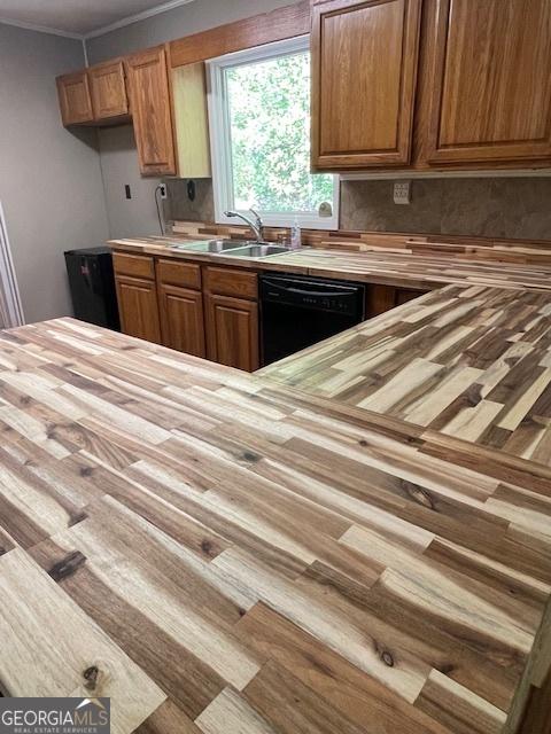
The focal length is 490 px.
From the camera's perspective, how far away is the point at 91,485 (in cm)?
72

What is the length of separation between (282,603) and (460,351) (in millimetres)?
865

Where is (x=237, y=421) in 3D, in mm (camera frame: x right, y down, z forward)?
(-71, 100, 891)

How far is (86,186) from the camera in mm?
4465

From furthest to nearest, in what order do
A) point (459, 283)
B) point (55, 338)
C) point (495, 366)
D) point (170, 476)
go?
point (459, 283) > point (55, 338) > point (495, 366) > point (170, 476)

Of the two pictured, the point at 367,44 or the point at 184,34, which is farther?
the point at 184,34

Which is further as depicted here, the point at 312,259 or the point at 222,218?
the point at 222,218

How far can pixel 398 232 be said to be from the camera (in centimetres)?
279

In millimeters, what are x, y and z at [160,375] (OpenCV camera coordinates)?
(-266, 20, 1119)

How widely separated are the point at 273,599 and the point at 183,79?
11.6 ft

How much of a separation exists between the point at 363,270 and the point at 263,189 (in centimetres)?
152

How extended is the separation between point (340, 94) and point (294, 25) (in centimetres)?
56

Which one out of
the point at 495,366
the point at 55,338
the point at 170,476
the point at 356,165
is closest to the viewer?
the point at 170,476

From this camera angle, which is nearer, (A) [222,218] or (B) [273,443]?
(B) [273,443]

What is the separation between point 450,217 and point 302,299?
36.3 inches

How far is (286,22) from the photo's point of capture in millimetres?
2629

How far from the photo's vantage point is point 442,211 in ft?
8.54

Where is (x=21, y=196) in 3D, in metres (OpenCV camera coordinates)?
(-2.13, -1.43, 4.06)

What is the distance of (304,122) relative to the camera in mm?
3119

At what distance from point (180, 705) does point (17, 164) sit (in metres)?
4.55

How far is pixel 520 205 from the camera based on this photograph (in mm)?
2359

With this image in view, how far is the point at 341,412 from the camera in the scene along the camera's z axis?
0.91 metres

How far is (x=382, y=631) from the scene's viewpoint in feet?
1.58
